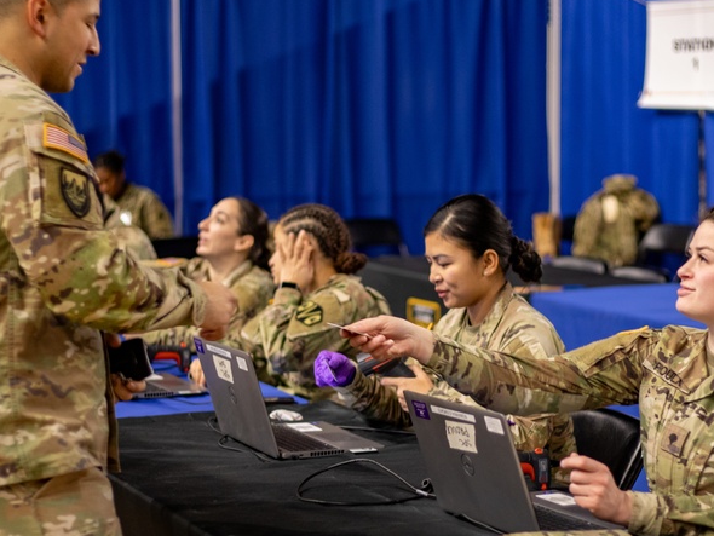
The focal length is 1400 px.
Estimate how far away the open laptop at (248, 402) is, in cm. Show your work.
Edge pixels: (194, 339), (361, 453)
Actual size ~ 43.6 cm
Apparent size = sqrt((361 - 194)**2 + (453 - 339)**2) = 202 px
Distance from the camera = focal length * actual size / apparent size = 1400 * 43.6 / 202 = 302.2 cm
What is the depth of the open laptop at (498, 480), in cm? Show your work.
Edge pixels: (405, 397), (610, 526)
Actual size ~ 40.2 cm
Apparent size = sqrt((610 - 405)**2 + (526 - 397)**2) = 242 px
Distance from the camera = focal length * actual size / apparent size = 1400 * 40.2 / 242 = 232.6 cm
